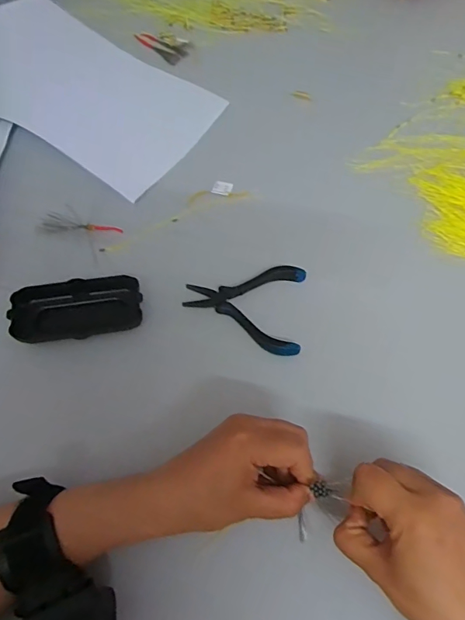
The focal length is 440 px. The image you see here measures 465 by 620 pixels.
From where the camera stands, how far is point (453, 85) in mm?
600

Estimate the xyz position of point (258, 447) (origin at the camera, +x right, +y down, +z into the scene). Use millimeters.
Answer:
(17, 88, 283)

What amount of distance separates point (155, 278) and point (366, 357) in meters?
0.214

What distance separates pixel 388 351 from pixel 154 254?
0.248 meters

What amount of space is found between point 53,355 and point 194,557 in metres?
0.205

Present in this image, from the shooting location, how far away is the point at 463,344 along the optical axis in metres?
0.410

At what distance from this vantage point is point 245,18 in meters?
0.642

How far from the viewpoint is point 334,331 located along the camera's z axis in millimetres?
422

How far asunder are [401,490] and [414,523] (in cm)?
2.0

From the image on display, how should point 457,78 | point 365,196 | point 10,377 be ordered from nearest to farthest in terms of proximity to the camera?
point 10,377 < point 365,196 < point 457,78

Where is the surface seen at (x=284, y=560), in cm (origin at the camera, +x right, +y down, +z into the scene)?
(4.2, 20.4, 35.6)

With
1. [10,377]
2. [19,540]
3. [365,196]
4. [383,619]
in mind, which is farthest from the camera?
[365,196]

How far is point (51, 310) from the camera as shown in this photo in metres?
0.402

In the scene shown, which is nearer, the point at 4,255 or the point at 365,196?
the point at 4,255

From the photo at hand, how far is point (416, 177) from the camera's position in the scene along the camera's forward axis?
52.0cm

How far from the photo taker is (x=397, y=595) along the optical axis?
255 millimetres

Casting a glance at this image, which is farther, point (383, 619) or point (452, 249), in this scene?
point (452, 249)

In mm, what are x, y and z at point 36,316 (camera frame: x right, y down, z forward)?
(-173, 7, 395)

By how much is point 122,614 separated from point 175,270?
292 millimetres

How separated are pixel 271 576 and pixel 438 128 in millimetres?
540

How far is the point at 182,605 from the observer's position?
34.1cm

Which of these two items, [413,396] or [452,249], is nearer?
[413,396]

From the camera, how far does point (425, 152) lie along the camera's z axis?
537 millimetres
